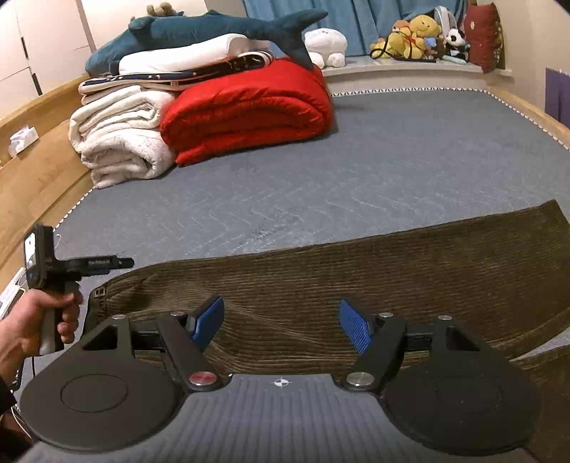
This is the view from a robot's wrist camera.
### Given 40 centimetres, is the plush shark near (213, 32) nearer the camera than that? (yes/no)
no

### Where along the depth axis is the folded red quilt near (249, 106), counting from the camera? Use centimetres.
Maybe 72.5 centimetres.

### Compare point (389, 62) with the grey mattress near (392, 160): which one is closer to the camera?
The grey mattress near (392, 160).

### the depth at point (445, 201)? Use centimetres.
Roughly 43.5 centimetres.

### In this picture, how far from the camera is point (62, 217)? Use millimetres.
954 millimetres, roughly.

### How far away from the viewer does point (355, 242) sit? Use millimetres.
Around 398 millimetres.

